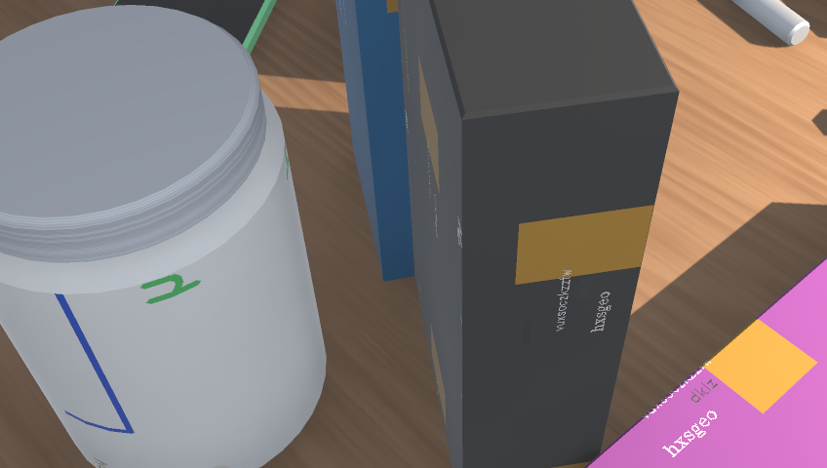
> Which has the larger depth value, the surface at [34, 263] or the surface at [70, 9]?
surface at [70, 9]
> How far into the scene is the jar at [154, 241], counting from the camera, in inches?
8.5
> How far off is the jar at [154, 241] from the surface at [7, 149], in inches?
1.6
> Would the surface at [7, 149] be more than 4 inches from the camera in this shot? (Y/N)
Y.
